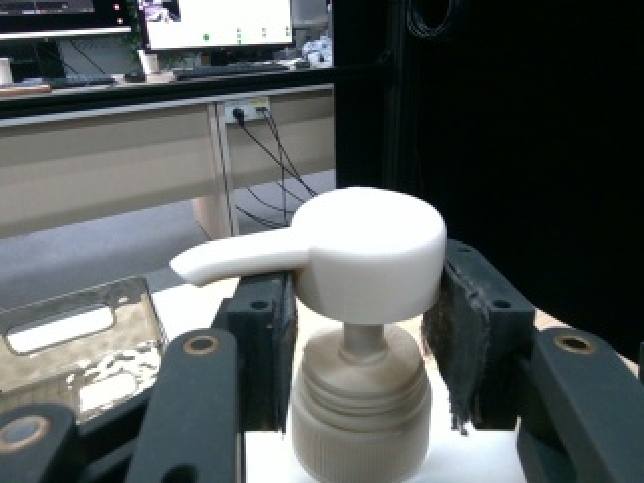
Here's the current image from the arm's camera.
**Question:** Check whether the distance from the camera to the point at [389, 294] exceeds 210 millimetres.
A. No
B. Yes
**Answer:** A.

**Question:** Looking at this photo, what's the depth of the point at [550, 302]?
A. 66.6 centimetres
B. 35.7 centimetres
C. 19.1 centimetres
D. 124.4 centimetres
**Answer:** D.

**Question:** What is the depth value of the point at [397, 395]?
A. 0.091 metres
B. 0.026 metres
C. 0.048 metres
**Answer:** A.

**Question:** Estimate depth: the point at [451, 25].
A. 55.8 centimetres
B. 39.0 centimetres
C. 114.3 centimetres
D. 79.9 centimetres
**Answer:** C.

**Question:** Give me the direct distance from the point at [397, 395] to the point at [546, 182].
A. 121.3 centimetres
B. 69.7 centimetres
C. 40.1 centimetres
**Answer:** A.

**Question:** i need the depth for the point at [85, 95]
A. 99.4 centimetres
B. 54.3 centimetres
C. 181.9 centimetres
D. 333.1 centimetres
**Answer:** A.

